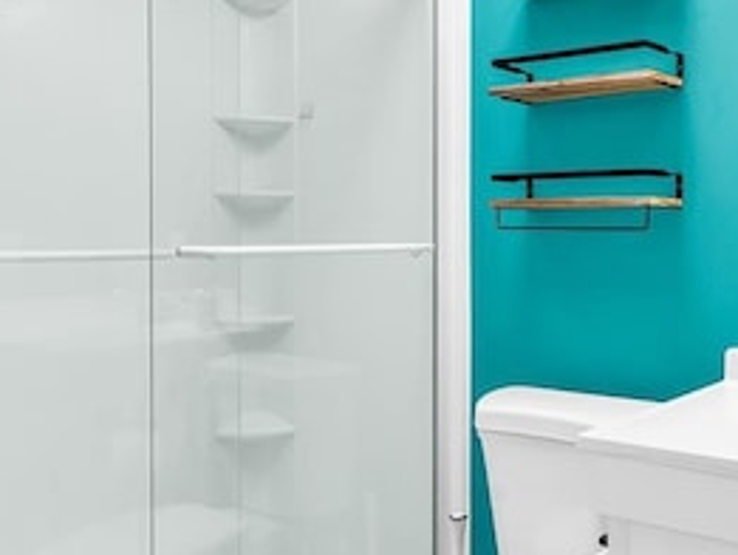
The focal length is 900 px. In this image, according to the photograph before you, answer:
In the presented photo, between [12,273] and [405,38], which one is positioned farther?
[405,38]

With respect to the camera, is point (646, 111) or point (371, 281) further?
point (371, 281)

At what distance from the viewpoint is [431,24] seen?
7.62 ft

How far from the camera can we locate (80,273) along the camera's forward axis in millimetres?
1931

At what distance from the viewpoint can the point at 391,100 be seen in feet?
7.54

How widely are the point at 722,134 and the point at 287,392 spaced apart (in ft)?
3.81

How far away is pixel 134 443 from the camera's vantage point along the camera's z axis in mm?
2016

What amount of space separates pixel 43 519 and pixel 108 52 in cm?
94

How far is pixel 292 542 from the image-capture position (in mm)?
2186

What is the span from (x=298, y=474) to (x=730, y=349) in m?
1.07

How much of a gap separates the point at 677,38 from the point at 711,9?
0.29 feet

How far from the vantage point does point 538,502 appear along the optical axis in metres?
1.83

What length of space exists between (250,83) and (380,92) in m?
0.32

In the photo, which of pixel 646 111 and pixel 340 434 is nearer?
pixel 646 111

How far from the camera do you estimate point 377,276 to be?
2.26m

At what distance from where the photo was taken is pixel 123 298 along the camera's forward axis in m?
1.97

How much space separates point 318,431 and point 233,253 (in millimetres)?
487

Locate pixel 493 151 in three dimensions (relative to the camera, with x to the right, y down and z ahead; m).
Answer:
(0.31, -0.30, 2.20)

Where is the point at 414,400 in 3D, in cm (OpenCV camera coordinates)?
(12, 32, 231)

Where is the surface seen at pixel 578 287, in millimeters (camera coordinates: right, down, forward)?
(476, 21, 2006)

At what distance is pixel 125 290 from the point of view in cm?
197
